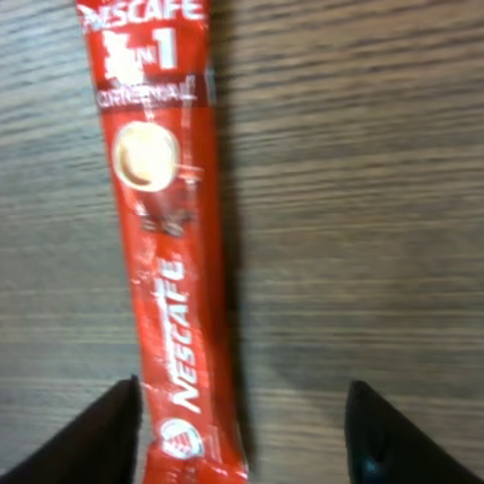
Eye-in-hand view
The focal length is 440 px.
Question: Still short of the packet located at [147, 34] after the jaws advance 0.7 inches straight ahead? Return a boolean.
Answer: true

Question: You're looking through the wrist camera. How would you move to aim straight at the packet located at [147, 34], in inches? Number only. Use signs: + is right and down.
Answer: [-0.8, -2.9]

